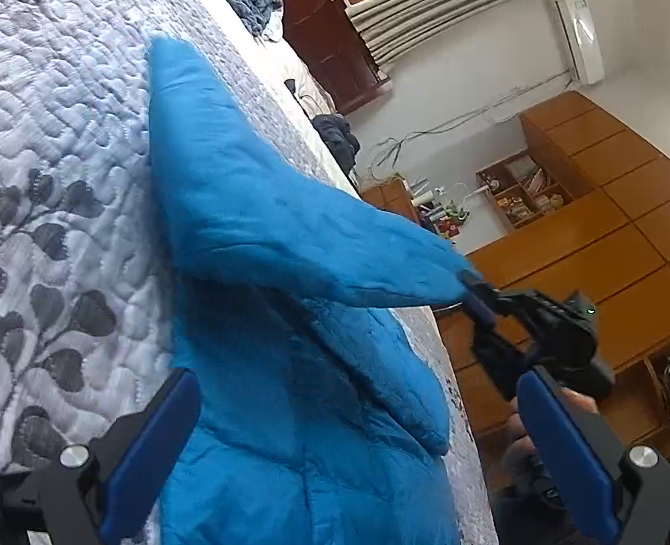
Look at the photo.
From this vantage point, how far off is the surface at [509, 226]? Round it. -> roughly 3.0 meters
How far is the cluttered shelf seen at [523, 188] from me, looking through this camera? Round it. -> roughly 3.1 meters
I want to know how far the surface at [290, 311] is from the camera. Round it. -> roughly 0.3 meters
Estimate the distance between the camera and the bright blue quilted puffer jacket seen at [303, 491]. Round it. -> roughly 0.2 meters
